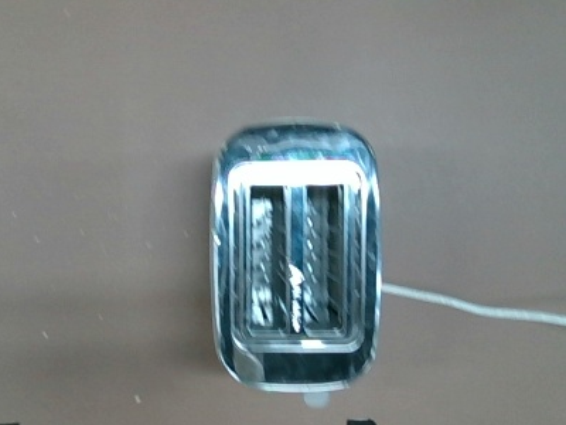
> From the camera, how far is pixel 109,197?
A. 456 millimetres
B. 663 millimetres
B
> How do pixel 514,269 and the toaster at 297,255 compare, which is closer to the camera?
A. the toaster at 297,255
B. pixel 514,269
A
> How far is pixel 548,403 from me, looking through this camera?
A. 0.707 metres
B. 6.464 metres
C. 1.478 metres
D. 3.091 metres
A
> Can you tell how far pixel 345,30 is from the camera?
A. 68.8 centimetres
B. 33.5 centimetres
A
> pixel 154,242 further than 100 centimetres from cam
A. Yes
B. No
B
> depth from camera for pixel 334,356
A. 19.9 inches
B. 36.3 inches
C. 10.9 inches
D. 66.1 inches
A
